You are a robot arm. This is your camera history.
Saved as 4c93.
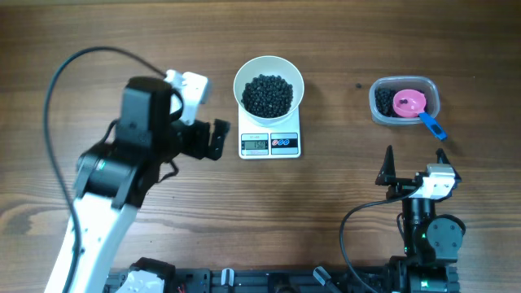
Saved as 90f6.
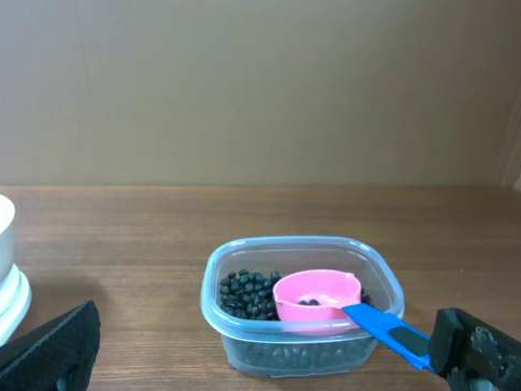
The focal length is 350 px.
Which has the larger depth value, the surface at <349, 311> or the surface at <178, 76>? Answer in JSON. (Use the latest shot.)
{"result": "surface at <178, 76>"}
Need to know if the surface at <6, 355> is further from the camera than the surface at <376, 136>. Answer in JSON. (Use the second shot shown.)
{"result": false}
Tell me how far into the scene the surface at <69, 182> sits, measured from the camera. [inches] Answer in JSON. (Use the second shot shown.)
{"result_in": 24.4}
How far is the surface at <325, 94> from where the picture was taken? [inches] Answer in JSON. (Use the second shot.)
{"result_in": 22.7}
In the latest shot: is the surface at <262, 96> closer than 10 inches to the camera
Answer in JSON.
{"result": false}
